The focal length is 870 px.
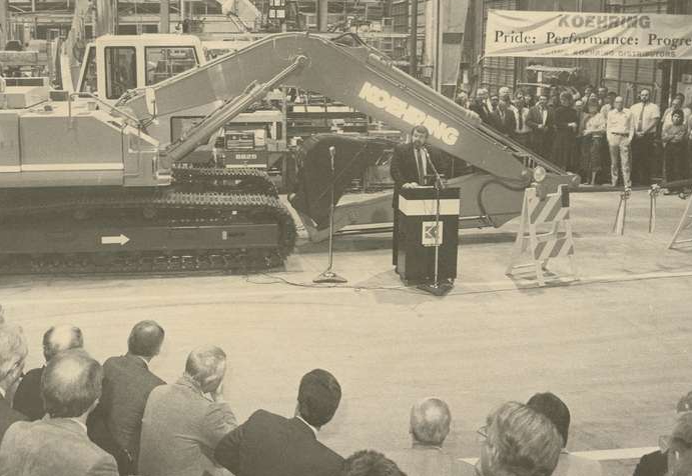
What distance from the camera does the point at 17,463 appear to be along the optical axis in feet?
11.4

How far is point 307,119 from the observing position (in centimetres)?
1800

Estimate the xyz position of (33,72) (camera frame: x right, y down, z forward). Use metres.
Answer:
(-7.13, -3.78, 19.64)

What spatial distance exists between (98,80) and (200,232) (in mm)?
3346

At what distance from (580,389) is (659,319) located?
2389 mm

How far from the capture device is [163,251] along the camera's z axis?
10.8 metres

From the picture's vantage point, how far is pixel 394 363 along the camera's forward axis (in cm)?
786

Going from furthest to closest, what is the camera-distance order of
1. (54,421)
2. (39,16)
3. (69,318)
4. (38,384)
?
(39,16) > (69,318) > (38,384) > (54,421)

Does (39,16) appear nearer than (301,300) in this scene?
No

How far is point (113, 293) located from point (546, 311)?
4.86 meters

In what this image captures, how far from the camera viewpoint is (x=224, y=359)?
466 cm

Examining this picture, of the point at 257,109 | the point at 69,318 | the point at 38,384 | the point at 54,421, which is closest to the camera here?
the point at 54,421

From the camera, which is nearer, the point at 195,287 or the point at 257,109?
the point at 195,287

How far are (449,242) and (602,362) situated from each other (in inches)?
108

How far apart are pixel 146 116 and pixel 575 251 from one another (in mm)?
6173

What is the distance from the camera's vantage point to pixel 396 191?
431 inches

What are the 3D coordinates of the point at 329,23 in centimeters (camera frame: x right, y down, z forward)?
(-52, -697, 2820)

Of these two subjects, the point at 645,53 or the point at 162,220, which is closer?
the point at 162,220

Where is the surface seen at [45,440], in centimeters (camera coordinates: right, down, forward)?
(-120, 81, 346)

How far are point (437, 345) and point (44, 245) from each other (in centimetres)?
499

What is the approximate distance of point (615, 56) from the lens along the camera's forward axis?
1774 cm

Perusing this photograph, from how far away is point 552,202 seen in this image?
1098 centimetres

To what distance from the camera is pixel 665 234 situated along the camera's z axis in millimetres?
13561
